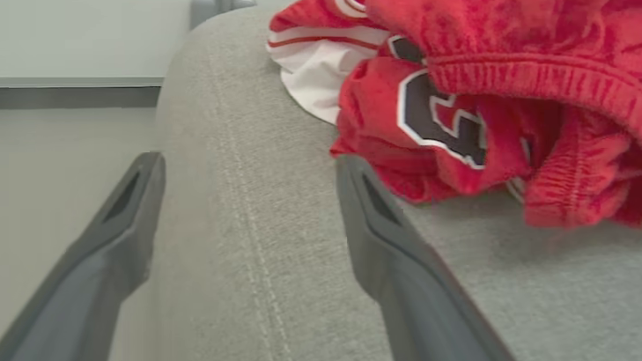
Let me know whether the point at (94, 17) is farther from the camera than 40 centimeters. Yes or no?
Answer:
yes
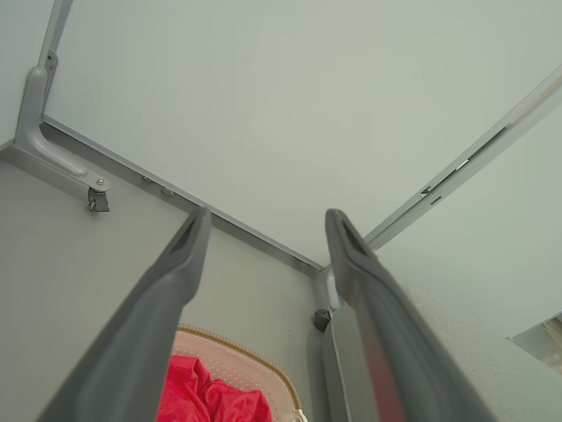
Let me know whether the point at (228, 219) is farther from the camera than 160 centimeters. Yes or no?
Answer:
no
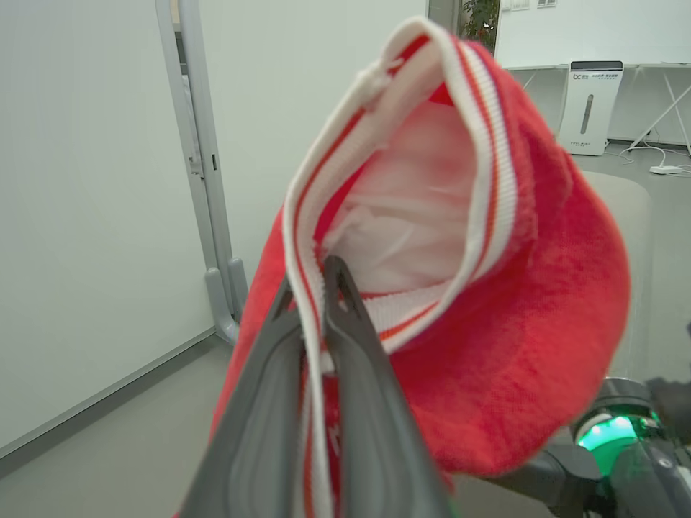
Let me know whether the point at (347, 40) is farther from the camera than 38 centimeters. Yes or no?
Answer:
yes
